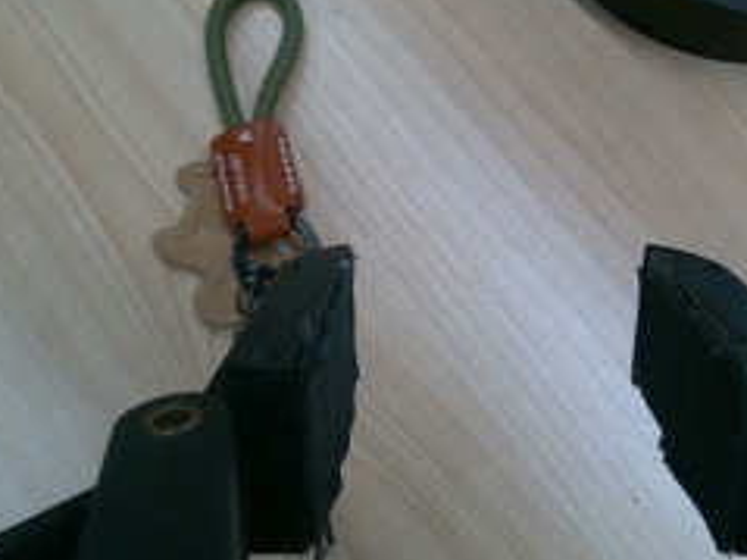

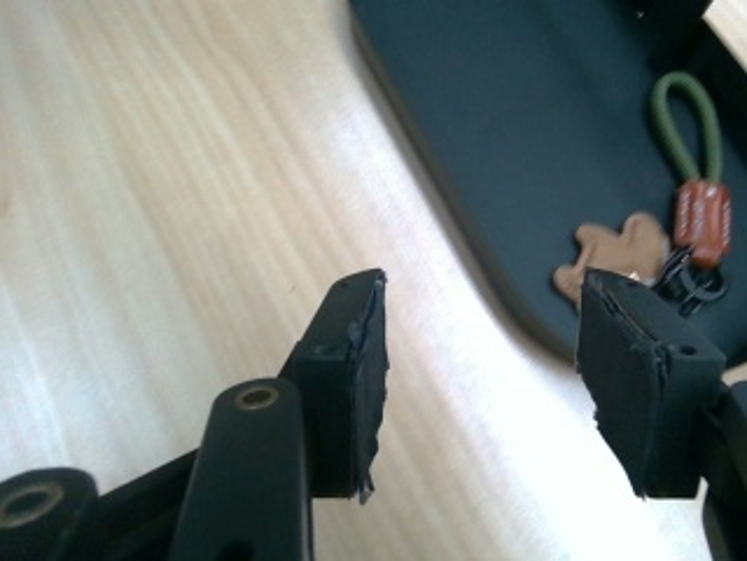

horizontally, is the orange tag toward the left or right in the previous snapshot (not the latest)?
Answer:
left
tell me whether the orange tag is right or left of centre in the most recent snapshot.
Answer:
right
